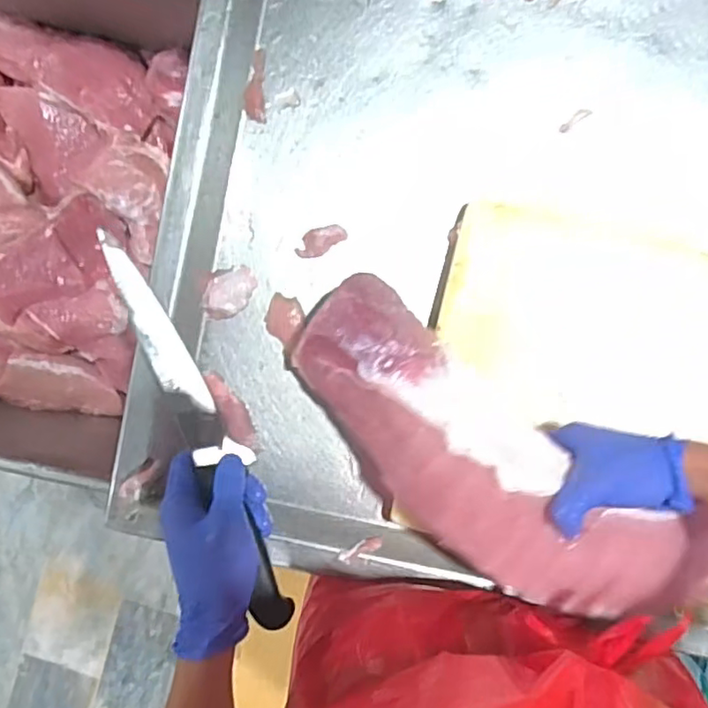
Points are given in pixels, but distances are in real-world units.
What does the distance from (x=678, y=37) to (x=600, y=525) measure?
1.466 ft

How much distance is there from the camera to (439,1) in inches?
22.13

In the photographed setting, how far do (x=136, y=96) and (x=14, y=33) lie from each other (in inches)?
8.40

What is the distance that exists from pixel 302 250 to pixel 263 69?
0.560 ft

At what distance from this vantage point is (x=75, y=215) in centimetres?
96.5

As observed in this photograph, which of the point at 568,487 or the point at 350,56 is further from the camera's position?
the point at 350,56

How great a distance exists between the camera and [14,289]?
94.5cm

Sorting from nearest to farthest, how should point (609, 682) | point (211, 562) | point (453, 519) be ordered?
point (609, 682)
point (211, 562)
point (453, 519)

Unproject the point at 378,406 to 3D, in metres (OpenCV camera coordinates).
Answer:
(0.019, 0.042, 0.480)

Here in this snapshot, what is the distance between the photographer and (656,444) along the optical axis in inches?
17.35

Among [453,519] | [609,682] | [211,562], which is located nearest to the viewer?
[609,682]

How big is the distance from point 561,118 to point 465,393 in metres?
0.281

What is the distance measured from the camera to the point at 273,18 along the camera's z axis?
561mm

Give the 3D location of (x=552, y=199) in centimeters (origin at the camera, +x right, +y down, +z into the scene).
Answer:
(18.3, -14.3, 56.0)

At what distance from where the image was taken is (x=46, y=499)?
1.503 metres

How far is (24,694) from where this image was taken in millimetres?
1502

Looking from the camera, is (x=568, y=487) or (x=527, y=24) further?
(x=527, y=24)

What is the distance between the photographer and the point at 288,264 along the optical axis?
0.571 metres

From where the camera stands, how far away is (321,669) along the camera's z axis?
45.4 centimetres

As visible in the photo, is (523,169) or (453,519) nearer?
(453,519)

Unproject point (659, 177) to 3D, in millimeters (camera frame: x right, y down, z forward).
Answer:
(284, -164, 562)

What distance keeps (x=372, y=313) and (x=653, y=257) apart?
0.276m

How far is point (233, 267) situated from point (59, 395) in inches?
25.09
